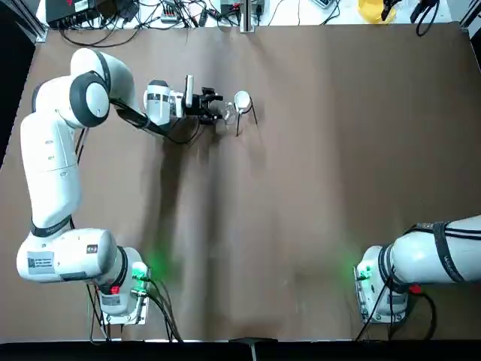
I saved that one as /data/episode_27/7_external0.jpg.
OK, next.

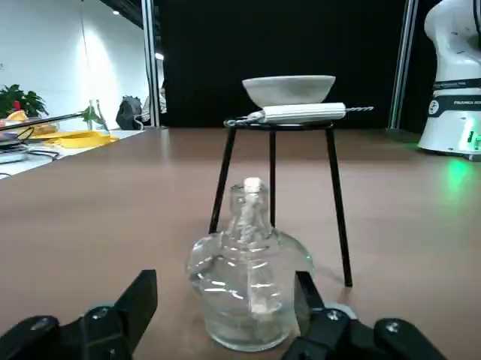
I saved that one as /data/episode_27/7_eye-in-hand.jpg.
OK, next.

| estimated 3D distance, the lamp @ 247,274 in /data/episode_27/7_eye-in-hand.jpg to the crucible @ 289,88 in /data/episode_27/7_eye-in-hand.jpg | 11.9 cm |
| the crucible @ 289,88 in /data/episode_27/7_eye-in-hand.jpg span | 5.8 cm |
